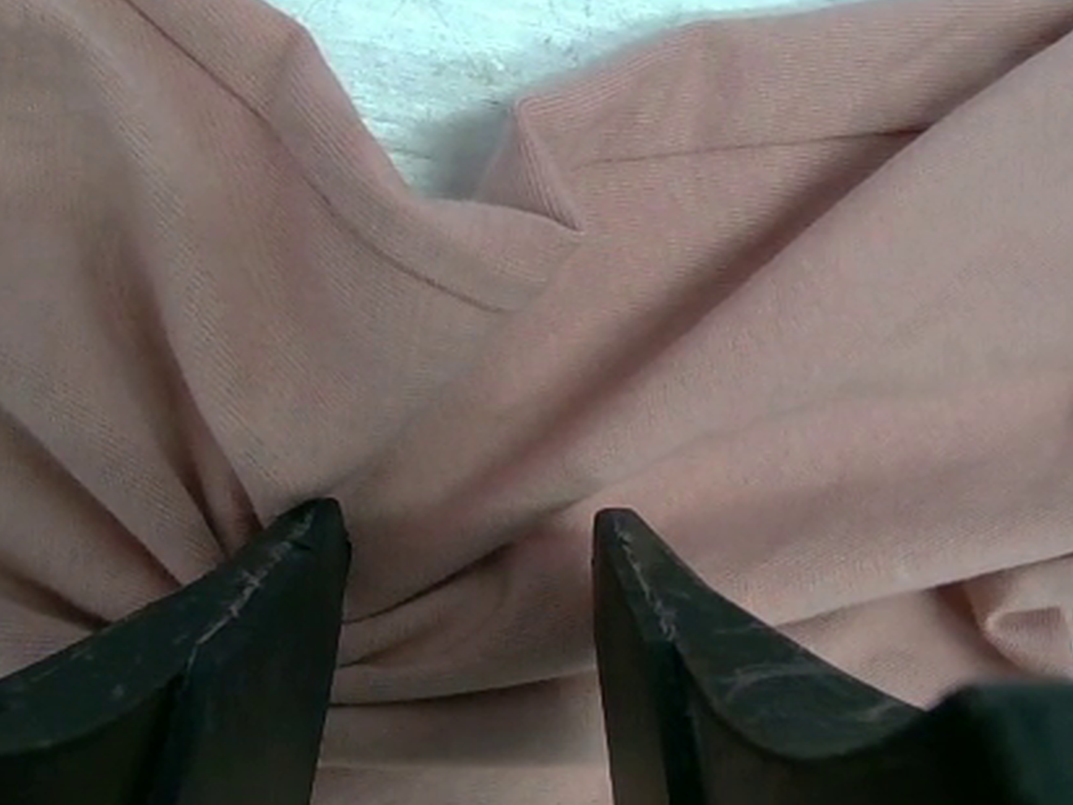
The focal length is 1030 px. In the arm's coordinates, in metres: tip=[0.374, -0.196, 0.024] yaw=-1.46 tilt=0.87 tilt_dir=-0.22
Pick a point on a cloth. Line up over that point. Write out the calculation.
Cloth: pixel (938, 306)
Where the gripper would land: (456, 525)
Gap right in the picture ≈ 0.086 m
Gap up in the picture ≈ 0.034 m
Picture right, in the arm's axes = (cos(yaw), sin(yaw)) = (cos(-1.46), sin(-1.46)) = (0.111, -0.994)
Picture up, in the arm's axes = (-sin(yaw), cos(yaw)) = (0.994, 0.111)
Move = gap right × picture right + gap up × picture up = 0.086 × (0.111, -0.994) + 0.034 × (0.994, 0.111) = (0.043, -0.082) m
Goal = tip + move = (0.374, -0.196) + (0.043, -0.082) = (0.417, -0.278) m
Distance to move = √(0.043² + (-0.082)²) = 0.093 m
Lined up to begin with (within 0.02 m)? 0.093 ≥ 0.02, so no
